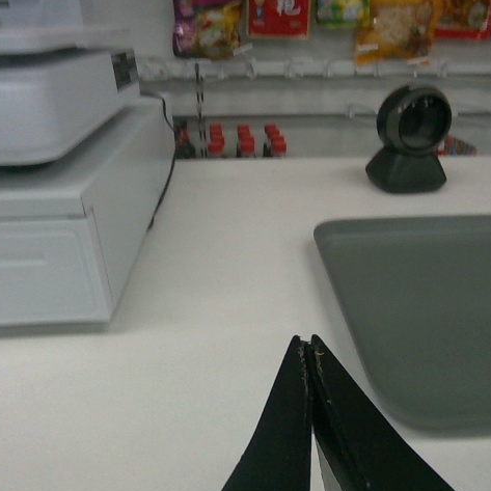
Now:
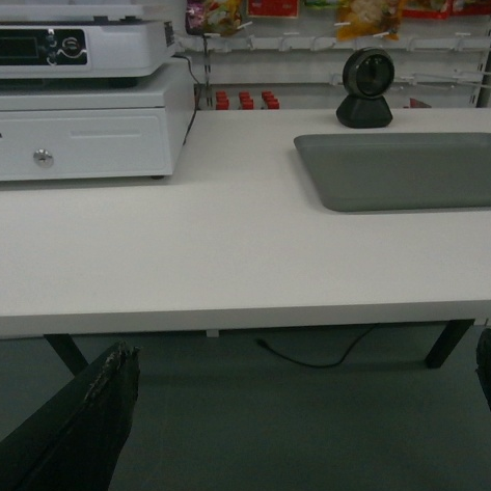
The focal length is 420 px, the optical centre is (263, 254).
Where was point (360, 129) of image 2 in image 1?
[402, 196]
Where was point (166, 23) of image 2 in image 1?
[119, 55]
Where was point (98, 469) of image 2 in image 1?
on the gripper
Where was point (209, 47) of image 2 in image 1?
[201, 72]
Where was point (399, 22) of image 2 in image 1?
[430, 43]
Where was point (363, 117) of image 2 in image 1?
[406, 180]
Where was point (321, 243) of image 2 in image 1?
out of view
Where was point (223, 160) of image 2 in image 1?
[205, 265]
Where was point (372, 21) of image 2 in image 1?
[397, 42]
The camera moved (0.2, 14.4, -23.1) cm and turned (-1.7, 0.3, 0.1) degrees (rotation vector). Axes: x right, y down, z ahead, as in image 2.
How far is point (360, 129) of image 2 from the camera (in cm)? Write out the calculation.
Same point in image 1: (402, 196)
Lens distortion: small
Without the rotation = (402, 196) rotated by (1.7, -0.3, -0.1) degrees = (400, 183)
Shift in y = 183 - 129 = 54 px
Pixels from centre = 183 - 254 = -71 px
Depth = (focal length · move down - pixels from centre · move ahead) / shift = (420 · 14.4 - (-71) · (-23.1)) / 54 = (6048 - 1640.1) / 54 = 4407.9 / 54 = 81.6 cm
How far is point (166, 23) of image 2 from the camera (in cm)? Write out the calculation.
Same point in image 1: (119, 55)
Lens distortion: small
Without the rotation = (119, 55) rotated by (1.7, -0.3, -0.1) degrees = (114, 39)
Shift in x = 114 - 166 = -52 px
Pixels from centre = 114 - 263 = -149 px
Depth = (focal length · move right - pixels from centre · move ahead) / shift = (420 · 0.2 - (-149) · (-23.1)) / (-52) = (84 - 3441.9) / (-52) = -3357.9 / (-52) = 64.6 cm
